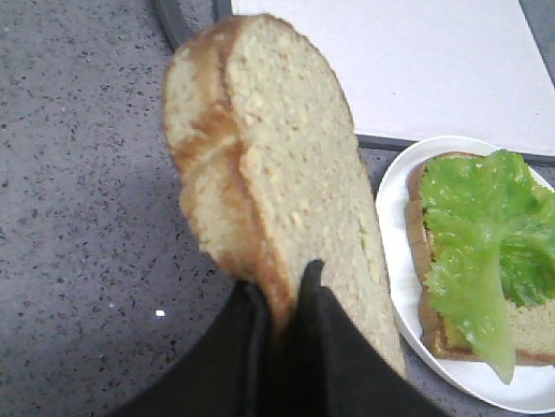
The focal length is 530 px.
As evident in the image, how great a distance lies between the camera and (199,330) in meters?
0.267

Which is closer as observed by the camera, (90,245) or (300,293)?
(300,293)

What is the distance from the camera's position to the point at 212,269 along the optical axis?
283 millimetres

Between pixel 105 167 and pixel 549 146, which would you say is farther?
pixel 549 146

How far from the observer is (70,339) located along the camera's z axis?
0.795ft

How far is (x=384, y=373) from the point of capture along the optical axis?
84mm

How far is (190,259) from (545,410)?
0.222 metres

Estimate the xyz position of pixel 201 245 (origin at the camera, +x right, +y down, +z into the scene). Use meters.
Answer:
(-0.017, 0.008, 0.116)

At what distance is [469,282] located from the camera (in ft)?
0.977

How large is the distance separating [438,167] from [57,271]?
239 millimetres

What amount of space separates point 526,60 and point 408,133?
0.185 meters

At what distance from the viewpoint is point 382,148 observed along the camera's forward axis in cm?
36.9

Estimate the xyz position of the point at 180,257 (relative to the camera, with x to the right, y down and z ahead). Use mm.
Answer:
(-51, 26, 279)

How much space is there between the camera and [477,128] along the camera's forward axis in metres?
0.410

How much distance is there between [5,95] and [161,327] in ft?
0.481

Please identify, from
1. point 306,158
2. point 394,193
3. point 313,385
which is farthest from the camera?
point 394,193

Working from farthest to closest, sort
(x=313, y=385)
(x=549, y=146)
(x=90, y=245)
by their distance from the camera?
(x=549, y=146) > (x=90, y=245) > (x=313, y=385)

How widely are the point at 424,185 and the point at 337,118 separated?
0.188m

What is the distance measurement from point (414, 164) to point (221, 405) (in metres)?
0.311

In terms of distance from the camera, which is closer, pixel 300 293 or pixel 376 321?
pixel 300 293

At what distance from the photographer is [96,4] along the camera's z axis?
0.328 metres

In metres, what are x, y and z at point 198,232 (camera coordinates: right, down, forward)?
(-0.017, 0.005, 0.116)

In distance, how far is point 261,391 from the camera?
0.334ft
